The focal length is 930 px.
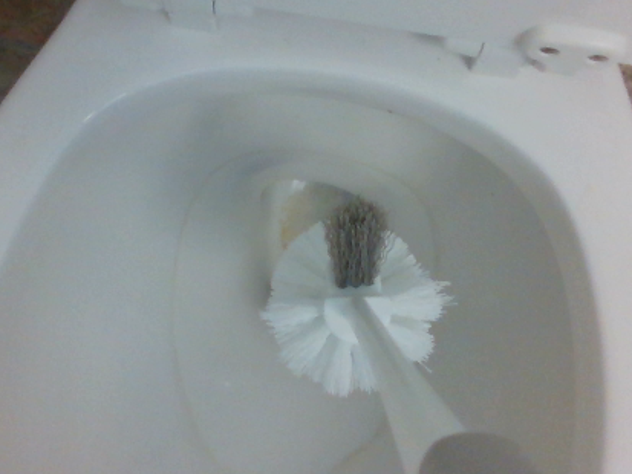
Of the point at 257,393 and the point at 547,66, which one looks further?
the point at 257,393

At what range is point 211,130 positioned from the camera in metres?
0.543

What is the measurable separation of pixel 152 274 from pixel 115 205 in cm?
7.5

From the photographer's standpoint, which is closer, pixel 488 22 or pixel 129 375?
pixel 488 22

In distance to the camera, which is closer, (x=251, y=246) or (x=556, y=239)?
(x=556, y=239)

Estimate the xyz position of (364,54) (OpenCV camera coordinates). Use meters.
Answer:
(0.023, -0.087, 0.440)

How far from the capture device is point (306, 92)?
0.470m

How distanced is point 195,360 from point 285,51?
0.242 meters

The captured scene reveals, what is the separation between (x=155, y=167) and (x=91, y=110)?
10.8 centimetres

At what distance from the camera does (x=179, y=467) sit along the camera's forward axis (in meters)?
0.558

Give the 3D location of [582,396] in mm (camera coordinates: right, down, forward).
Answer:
(123, 74, 446)

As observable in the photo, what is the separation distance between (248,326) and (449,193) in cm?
16.5

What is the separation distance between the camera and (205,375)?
1.970 feet

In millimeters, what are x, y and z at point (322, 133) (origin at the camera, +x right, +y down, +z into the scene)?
(4, -64, 569)

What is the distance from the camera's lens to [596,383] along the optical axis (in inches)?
17.23

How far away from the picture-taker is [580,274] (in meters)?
0.444

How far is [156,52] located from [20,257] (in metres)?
0.116

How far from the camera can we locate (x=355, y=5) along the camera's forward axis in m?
0.386

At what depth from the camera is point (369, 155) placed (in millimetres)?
592

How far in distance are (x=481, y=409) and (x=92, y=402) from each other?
0.713ft

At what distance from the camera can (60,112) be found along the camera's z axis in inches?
16.66
